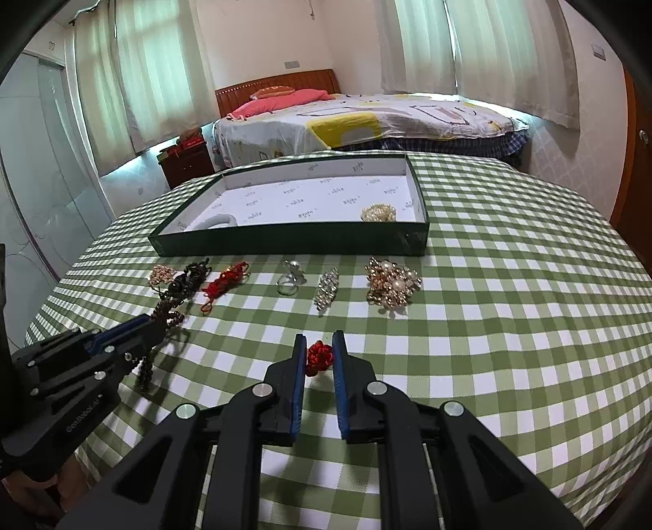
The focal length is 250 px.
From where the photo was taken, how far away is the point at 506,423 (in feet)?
0.308

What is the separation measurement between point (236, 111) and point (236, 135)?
3.161 feet

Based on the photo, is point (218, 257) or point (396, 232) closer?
point (396, 232)

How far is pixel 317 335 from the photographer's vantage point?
170 millimetres

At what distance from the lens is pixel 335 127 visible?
1.856ft

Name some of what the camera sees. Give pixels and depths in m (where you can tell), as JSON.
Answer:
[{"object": "red knot", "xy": [320, 356], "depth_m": 0.124}, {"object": "crystal clip", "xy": [326, 292], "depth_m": 0.195}, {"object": "silver ring", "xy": [290, 277]}, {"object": "bed", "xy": [367, 118], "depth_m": 0.581}, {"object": "pearl brooch", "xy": [392, 286], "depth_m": 0.174}]

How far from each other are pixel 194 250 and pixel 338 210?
17.8cm

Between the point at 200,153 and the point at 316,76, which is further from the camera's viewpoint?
the point at 316,76

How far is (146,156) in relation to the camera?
1825 millimetres

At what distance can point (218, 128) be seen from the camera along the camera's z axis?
1.765 metres

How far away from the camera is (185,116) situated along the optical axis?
1.769 metres

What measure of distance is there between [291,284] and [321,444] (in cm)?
13.2

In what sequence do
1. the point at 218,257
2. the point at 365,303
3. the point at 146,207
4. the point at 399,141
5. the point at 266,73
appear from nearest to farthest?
the point at 365,303 < the point at 218,257 < the point at 146,207 < the point at 399,141 < the point at 266,73

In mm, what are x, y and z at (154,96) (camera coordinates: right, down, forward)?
(-1539, -1736, 1475)

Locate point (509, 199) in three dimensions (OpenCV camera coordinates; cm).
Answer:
(27.8, -11.7, 27.0)

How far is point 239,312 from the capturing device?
0.647 feet

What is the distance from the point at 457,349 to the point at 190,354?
0.194m

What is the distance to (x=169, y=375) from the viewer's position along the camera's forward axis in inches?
6.23
